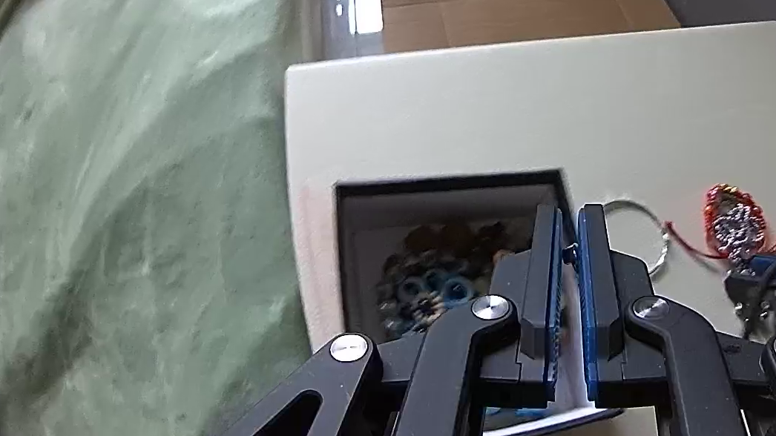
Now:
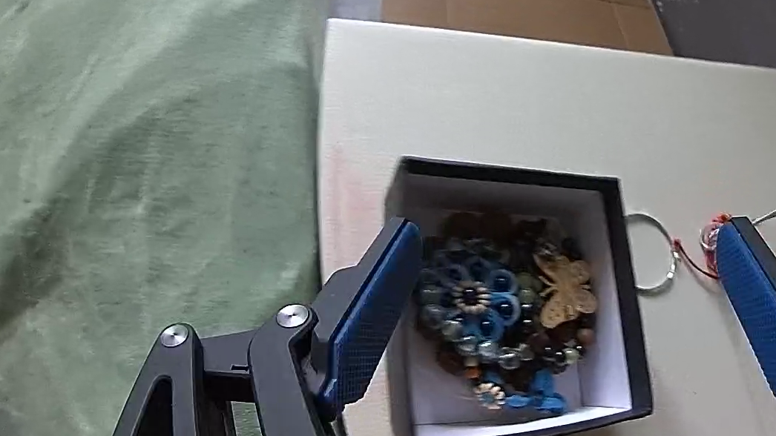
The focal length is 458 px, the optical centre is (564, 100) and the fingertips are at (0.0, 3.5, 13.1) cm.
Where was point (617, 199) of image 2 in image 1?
[562, 190]
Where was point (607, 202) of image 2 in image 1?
[558, 194]
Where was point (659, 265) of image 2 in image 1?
[648, 250]
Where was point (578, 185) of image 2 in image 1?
[526, 181]
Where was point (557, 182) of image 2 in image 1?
[503, 183]
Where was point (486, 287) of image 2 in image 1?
[441, 296]
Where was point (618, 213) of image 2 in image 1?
[565, 204]
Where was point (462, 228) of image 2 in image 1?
[418, 242]
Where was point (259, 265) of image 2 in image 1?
[248, 303]
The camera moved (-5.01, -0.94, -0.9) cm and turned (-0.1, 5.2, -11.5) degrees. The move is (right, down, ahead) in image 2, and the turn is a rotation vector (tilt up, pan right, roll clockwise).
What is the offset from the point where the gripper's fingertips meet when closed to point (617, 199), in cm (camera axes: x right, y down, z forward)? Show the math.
Match in image 1: (562, 190)
Lens distortion: small
Without the rotation = (562, 190) rotated by (0.1, -5.2, 11.5) degrees = (503, 183)
Disparity in x = 503 - 617 = -114 px
Pixels from centre = 503 - 564 = -61 px
Depth = (focal length * move right - pixels from centre * move ahead) / disparity = (458 * (-5.01) - (-61) * (-0.9)) / (-114) = (-2294.58 - 54.9) / (-114) = -2349.48 / (-114) = 20.6 cm
Right of the camera ~ 2.4 cm
Down from the camera ~ 4.6 cm
Offset = (right, down, depth) - fingertips = (2.4, 4.6, 20.6) - (0.0, 3.5, 13.1) = (2.4, 1.1, 7.5) cm
If I closed now, would that point be between the fingertips? no
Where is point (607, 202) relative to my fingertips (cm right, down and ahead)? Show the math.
Match in image 1: (558, 194)
Lens distortion: small
Without the rotation = (558, 194) rotated by (0.1, -5.2, 11.5) degrees = (498, 187)
Disparity in x = 498 - 607 = -109 px
Pixels from centre = 498 - 564 = -66 px
Depth = (focal length * move right - pixels from centre * move ahead) / disparity = (458 * (-5.01) - (-66) * (-0.9)) / (-109) = (-2294.58 - 59.4) / (-109) = -2353.98 / (-109) = 21.6 cm
Right of the camera = (x - centre x) * depth / focal length = (607 - 564) * 21.6 / 458 = 2.0 cm
Down from the camera = (y - centre y) * depth / focal length = (202 - 100) * 21.6 / 458 = 4.8 cm
Offset = (right, down, depth) - fingertips = (2.0, 4.8, 21.6) - (0.0, 3.5, 13.1) = (2.0, 1.3, 8.5) cm
If I closed now, would that point be between the fingertips? no
